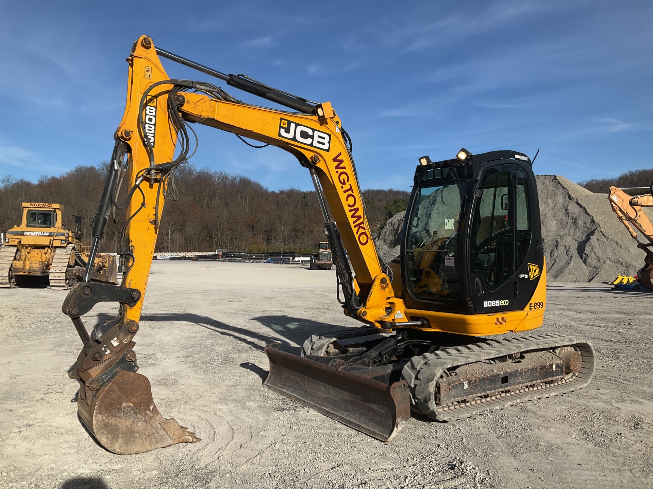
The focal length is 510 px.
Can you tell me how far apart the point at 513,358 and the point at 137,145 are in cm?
472

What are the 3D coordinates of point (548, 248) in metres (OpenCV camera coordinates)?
(12.95, 0.21, 29.47)

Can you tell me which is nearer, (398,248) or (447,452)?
(447,452)

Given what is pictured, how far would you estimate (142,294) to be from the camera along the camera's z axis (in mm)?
4676

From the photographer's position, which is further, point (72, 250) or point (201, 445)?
point (72, 250)

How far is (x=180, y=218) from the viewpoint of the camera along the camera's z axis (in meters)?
77.4

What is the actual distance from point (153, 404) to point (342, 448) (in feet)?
5.56

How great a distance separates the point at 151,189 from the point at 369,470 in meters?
3.18

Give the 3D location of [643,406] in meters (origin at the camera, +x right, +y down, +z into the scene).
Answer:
(3.46, 1.77, 5.53)

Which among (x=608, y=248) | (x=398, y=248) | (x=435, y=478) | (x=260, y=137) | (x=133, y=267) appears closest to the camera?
(x=435, y=478)

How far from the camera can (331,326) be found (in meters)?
10.8

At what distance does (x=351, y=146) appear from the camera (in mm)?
6234

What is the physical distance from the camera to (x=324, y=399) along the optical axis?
547cm

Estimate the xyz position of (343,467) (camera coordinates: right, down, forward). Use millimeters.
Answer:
(138, 1794, 4059)

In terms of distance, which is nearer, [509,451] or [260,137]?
[509,451]

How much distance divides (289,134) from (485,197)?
7.82 feet

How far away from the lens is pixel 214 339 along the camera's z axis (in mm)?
9180

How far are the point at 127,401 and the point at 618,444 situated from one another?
4316mm

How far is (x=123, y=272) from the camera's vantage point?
4816mm

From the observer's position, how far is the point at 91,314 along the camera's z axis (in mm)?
12078

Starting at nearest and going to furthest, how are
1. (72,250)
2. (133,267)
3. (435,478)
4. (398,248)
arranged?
(435,478), (133,267), (72,250), (398,248)

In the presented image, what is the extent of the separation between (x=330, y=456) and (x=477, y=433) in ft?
4.98

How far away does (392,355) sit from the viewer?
6.32 m
